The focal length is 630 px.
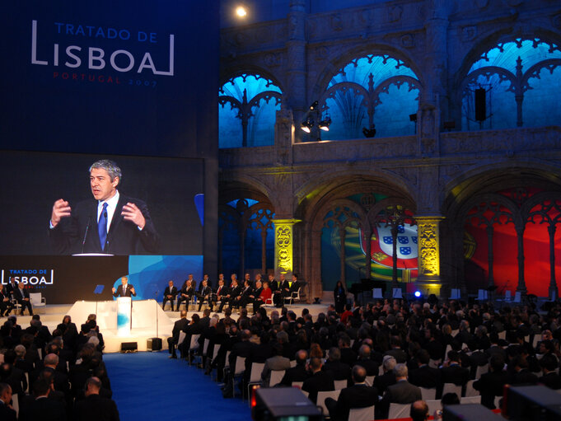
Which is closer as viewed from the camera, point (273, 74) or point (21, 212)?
point (21, 212)

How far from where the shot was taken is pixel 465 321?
10050 mm

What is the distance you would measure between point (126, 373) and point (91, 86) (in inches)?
437

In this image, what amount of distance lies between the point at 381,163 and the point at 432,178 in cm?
164

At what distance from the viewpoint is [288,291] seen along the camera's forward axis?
18608 millimetres

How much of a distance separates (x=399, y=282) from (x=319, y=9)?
1008cm

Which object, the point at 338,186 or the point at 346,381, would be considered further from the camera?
the point at 338,186

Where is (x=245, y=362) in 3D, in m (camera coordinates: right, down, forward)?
(-0.51, 2.20, 9.12)

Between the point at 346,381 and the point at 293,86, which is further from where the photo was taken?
the point at 293,86

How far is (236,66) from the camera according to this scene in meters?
23.0

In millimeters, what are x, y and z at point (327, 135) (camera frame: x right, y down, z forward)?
(1826, -2913, 24354)

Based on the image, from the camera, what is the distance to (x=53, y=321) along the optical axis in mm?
16388

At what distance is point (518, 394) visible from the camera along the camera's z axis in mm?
3521

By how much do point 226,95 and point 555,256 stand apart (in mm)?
12936

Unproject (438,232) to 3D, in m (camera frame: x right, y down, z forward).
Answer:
(4.84, 0.68, 19.13)

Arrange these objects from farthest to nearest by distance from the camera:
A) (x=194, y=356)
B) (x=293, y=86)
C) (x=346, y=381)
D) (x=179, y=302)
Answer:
(x=293, y=86), (x=179, y=302), (x=194, y=356), (x=346, y=381)

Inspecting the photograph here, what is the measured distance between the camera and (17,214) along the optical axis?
18.5m

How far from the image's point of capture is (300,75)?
21540mm

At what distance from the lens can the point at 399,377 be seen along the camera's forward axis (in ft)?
20.9

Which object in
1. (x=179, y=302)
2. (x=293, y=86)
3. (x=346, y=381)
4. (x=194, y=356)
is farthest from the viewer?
(x=293, y=86)

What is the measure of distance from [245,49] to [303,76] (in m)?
2.61

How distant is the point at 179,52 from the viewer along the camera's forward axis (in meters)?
20.2

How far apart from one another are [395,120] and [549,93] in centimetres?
538
